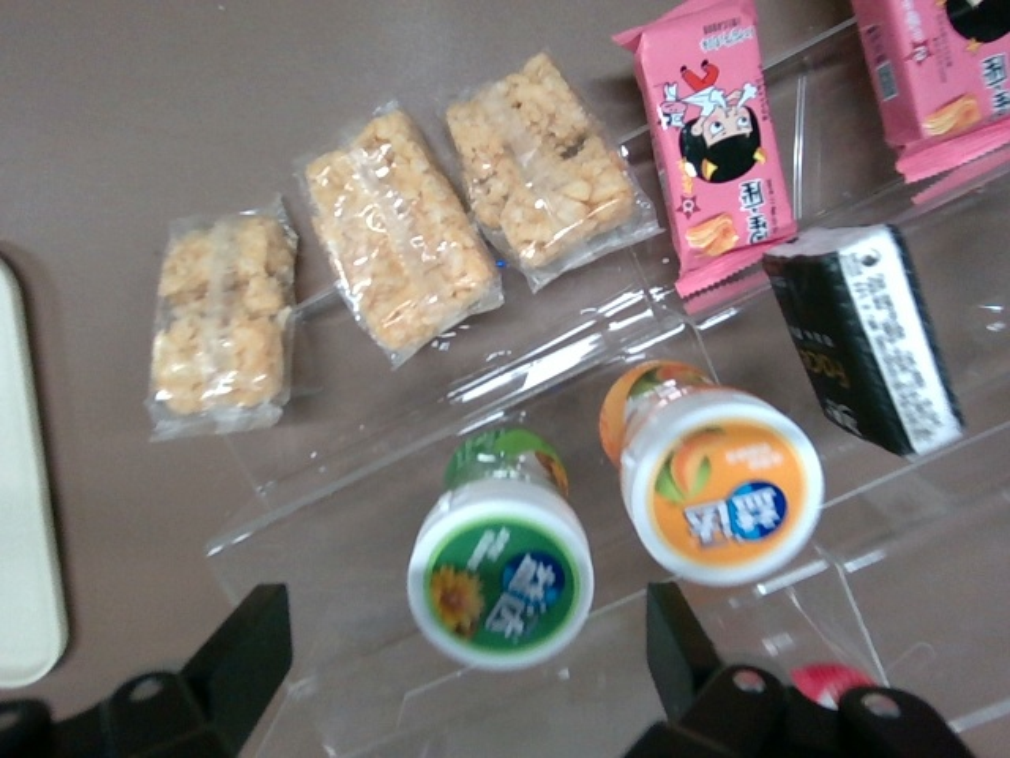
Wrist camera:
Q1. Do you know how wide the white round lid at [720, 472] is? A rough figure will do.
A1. 2 in

